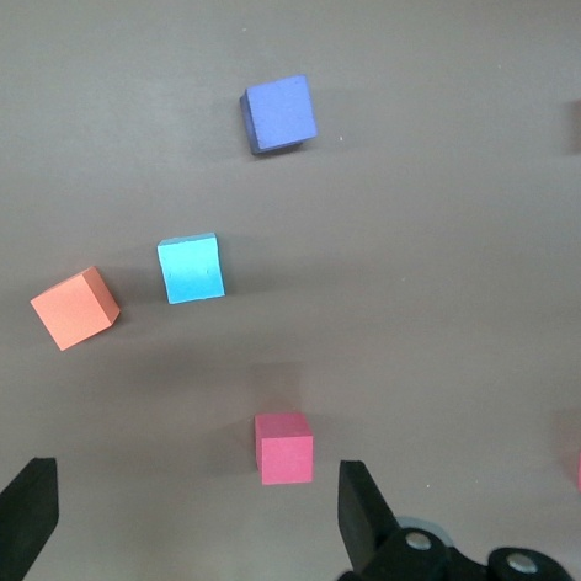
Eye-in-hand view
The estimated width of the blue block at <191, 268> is 5.9 cm.
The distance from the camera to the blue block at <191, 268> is 48.1 cm.
